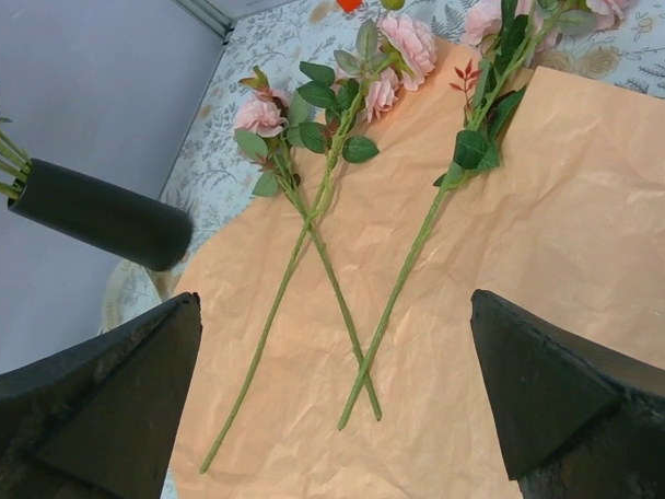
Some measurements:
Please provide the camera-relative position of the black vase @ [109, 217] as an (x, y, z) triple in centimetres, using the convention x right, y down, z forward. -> -29.3, -3.2, 60.6
